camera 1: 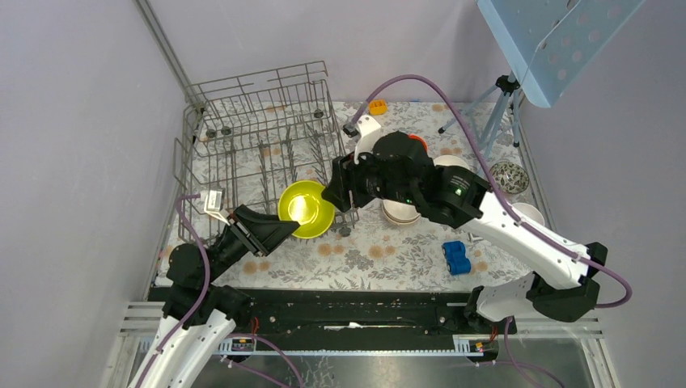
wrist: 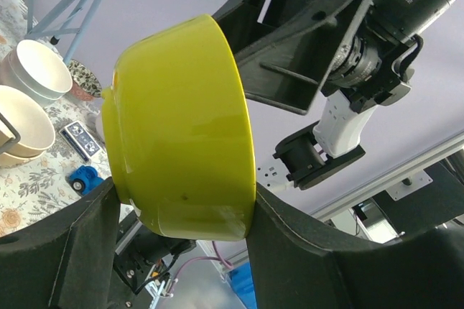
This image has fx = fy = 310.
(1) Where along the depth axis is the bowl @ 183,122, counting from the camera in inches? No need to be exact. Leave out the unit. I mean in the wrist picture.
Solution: 4
